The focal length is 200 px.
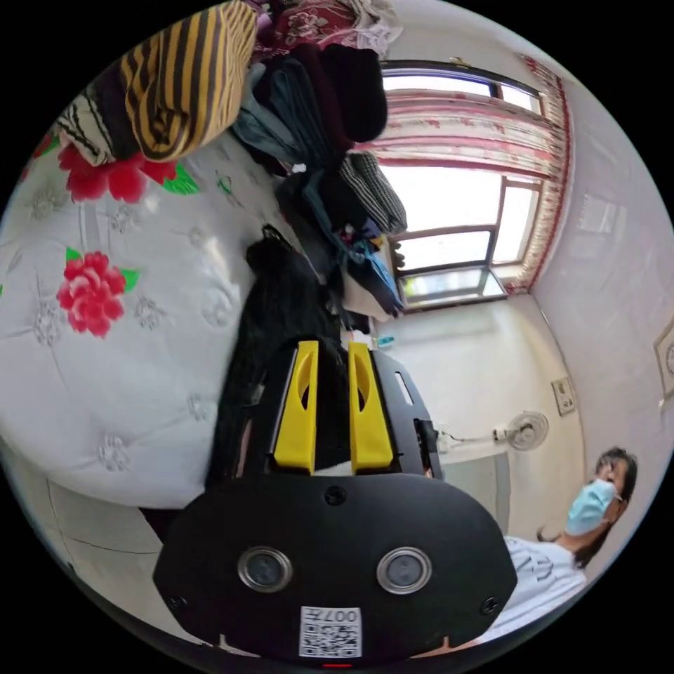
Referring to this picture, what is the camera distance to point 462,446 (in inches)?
83.09

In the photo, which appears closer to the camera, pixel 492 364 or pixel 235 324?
pixel 235 324

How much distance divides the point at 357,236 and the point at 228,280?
55.2cm

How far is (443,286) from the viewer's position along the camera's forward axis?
2.993 metres

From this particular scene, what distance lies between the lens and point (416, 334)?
9.702 ft

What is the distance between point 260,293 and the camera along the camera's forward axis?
440 mm

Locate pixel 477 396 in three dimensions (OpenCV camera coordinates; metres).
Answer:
(1.912, 0.721, 2.299)

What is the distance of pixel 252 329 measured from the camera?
0.403 metres

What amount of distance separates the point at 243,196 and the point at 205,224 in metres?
0.217

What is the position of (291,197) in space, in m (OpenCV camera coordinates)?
(-0.183, -0.560, 0.624)

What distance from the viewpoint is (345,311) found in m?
1.191

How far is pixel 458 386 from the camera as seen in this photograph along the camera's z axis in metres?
2.451

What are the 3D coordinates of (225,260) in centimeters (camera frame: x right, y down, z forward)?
(-25.0, -18.4, 37.4)

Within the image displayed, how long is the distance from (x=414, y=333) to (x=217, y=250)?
2.995m

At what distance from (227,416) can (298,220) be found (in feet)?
2.455

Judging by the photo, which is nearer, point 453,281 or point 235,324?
point 235,324

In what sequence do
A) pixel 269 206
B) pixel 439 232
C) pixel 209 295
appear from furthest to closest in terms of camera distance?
pixel 439 232, pixel 269 206, pixel 209 295

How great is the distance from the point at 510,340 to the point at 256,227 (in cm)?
346.4

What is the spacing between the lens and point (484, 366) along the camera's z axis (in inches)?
95.08

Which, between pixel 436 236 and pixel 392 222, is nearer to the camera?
pixel 392 222

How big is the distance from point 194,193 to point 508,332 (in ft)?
12.022

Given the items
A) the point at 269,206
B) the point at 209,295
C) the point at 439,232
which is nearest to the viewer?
the point at 209,295

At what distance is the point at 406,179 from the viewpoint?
1786 millimetres
